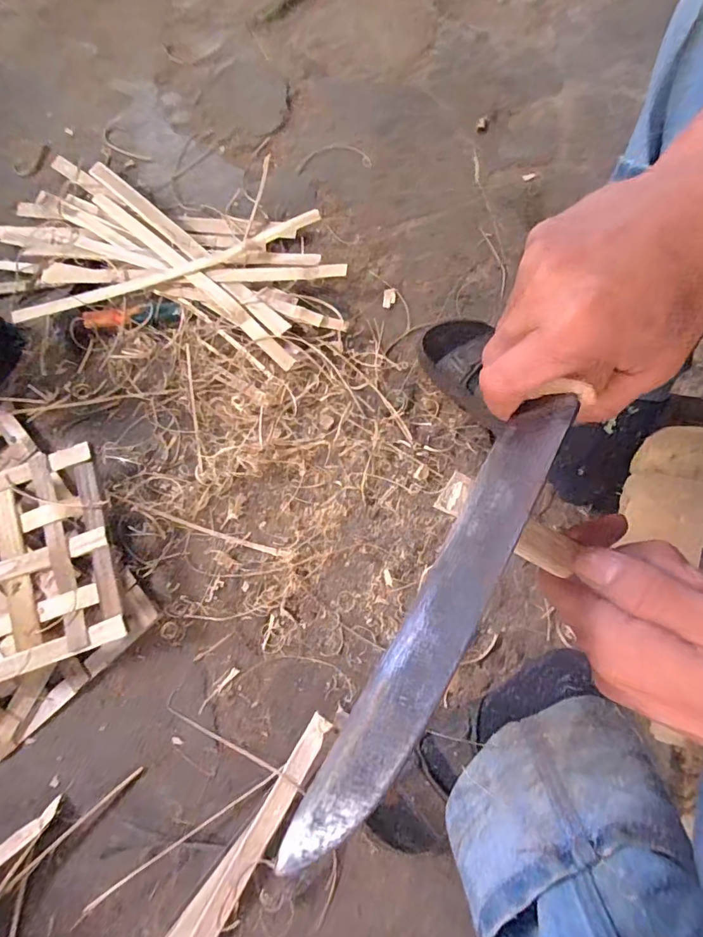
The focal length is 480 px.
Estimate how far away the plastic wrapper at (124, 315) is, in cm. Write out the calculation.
Opposite edges: (81, 322), (180, 310)
Real size ≈ 13.4 cm
Size in pixels = √((180 − 81)² + (322 − 310)²) = 100 px
Depth = focal length × real size ÷ size in pixels = 480 × 13.4 ÷ 100 = 64.3 cm
